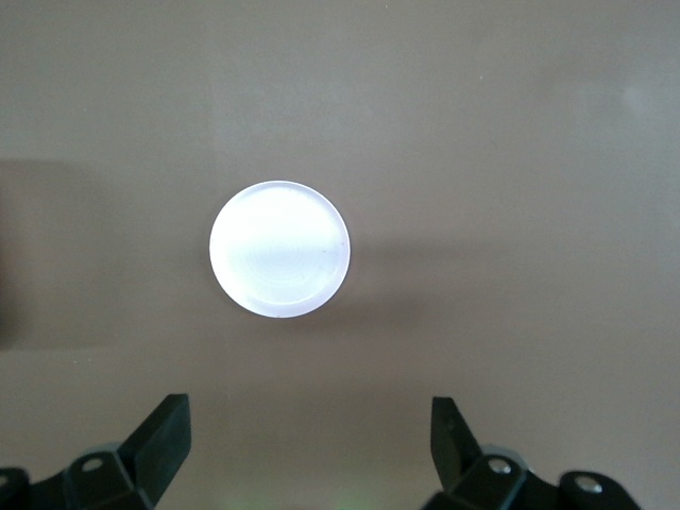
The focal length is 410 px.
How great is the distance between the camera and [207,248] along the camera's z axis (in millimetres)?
560

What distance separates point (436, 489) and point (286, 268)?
1.412 ft

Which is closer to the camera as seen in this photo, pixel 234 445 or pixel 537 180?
pixel 537 180

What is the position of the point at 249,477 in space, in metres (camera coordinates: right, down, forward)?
(-0.145, 0.343, 0.634)

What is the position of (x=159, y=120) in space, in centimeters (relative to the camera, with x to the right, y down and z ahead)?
(-23.4, -17.5, 52.4)

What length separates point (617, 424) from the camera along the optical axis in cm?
64.6

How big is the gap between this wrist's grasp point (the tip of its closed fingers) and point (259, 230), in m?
0.414

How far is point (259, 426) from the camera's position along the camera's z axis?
617 millimetres

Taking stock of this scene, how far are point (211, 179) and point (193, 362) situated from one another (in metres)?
0.265

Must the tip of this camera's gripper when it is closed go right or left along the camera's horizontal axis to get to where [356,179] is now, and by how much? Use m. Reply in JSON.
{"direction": "right", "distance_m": 0.029}

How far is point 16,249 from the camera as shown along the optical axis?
0.548 meters

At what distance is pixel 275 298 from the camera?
573 millimetres

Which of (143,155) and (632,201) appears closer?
(143,155)

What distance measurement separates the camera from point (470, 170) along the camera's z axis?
1.823ft

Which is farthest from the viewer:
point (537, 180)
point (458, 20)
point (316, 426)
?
point (316, 426)

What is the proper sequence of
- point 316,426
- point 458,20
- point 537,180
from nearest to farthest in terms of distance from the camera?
1. point 458,20
2. point 537,180
3. point 316,426

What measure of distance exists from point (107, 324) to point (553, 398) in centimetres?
67.1

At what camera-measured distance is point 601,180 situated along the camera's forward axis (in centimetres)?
56.7

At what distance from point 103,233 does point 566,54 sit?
0.657 meters

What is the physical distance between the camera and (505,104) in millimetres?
540

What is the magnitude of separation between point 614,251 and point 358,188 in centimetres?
38.2

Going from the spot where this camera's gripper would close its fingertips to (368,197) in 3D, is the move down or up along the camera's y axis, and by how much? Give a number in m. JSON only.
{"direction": "up", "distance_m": 0.141}

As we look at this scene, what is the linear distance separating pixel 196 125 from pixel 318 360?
36.2cm

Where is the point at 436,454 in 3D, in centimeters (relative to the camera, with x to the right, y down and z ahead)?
(3.3, 6.9, 14.3)

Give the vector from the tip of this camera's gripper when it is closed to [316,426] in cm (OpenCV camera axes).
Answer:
(-2.9, 19.7, 45.8)

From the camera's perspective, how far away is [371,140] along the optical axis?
1.778ft
